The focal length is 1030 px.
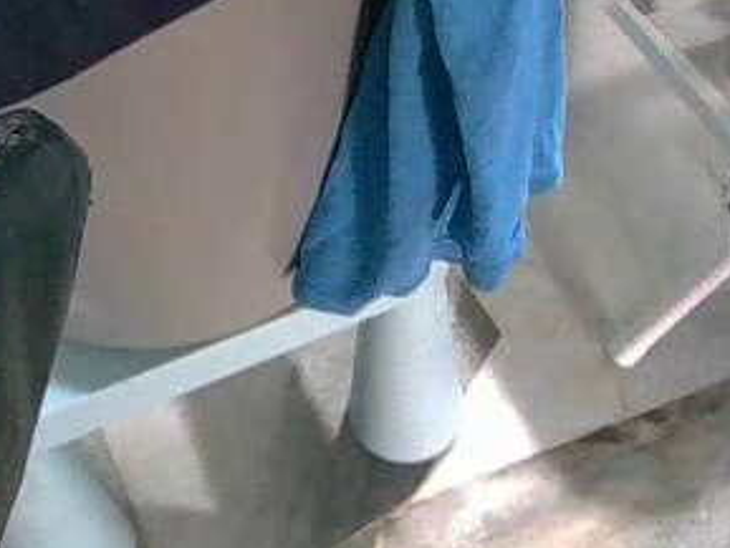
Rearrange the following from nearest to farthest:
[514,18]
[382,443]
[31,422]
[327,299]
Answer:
[31,422] → [514,18] → [327,299] → [382,443]

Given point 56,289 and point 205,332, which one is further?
point 205,332

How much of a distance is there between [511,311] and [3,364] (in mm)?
773

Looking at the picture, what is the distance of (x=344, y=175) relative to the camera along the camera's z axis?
39.8 cm

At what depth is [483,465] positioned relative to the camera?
78.3 centimetres

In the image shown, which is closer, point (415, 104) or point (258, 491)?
point (415, 104)

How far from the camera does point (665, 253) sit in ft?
2.844

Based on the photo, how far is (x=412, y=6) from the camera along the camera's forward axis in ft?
1.004

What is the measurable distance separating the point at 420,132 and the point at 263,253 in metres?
0.120

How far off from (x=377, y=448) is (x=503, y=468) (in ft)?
0.316

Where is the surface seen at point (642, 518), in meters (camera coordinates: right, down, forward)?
(0.197, 0.173, 0.768)

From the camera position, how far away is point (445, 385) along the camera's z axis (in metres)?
0.728

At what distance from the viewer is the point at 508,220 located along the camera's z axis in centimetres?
38.5

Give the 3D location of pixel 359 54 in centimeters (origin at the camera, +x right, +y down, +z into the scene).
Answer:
(-0.2, -7.4, 33.9)

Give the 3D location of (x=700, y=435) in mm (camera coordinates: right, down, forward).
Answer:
(250, 119, 799)

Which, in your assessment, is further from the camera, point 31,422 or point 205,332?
point 205,332

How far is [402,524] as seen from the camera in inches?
29.96

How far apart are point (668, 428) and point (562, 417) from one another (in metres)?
0.079

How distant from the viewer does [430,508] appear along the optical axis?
0.766 meters

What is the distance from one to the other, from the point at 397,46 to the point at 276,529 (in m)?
0.507

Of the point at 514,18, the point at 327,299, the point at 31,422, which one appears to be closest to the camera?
the point at 31,422

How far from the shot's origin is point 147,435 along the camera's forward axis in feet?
2.587

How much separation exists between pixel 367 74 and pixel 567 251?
0.548 metres
